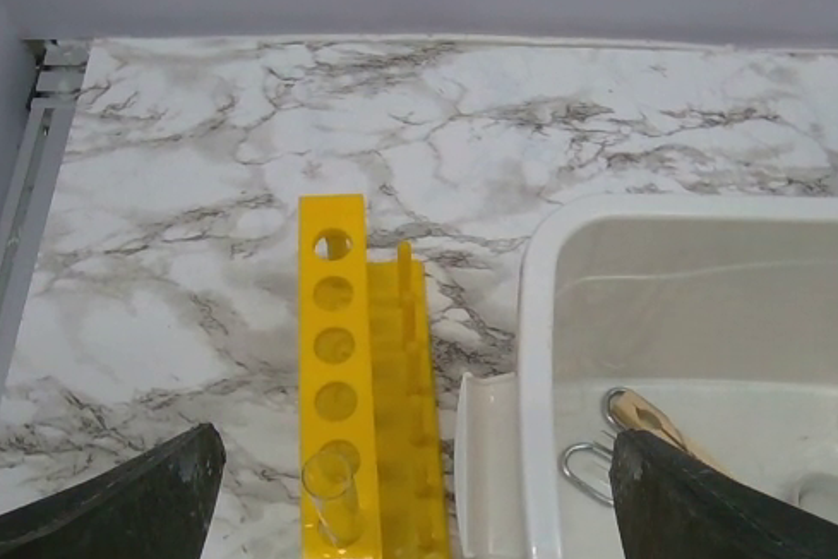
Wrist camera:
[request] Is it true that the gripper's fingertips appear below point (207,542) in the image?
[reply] No.
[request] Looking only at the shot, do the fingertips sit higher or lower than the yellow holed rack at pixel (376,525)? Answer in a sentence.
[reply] The fingertips are higher in the shot.
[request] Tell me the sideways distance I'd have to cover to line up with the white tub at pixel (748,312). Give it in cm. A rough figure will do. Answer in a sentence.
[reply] Compared with the fingertips, the white tub at pixel (748,312) sits off to the side by 18 cm to the right.
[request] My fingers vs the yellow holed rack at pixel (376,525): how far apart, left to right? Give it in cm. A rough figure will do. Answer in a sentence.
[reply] The arm's lateral step to align the jaws with the yellow holed rack at pixel (376,525) is 3 cm to the left.
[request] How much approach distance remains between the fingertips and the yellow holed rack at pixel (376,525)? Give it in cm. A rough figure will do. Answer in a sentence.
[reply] Moving straight along its axis, the tool tip reaches the level of the yellow holed rack at pixel (376,525) after 7 cm.
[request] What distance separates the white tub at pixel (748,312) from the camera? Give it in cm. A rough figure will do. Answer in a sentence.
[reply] As far as I can tell, the white tub at pixel (748,312) is 37 cm from the camera.
